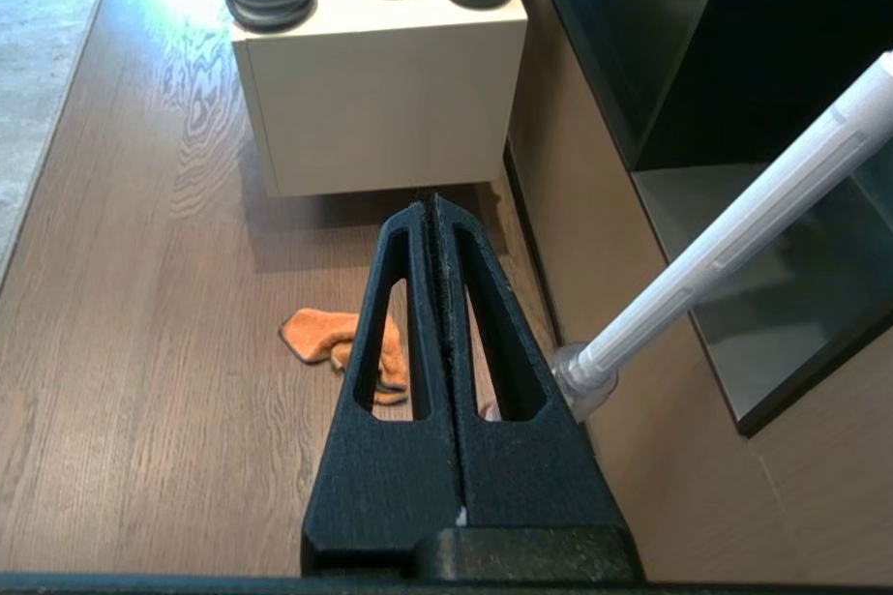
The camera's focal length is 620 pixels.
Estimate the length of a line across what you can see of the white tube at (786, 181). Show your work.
Physical size ≈ 3.4 cm
Endpoints: (771, 165), (809, 206)
Apparent size = √((809 − 771)² + (206 − 165)²) = 56 px
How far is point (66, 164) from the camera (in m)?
1.21
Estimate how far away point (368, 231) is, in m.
1.10
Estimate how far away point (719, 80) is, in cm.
55.3
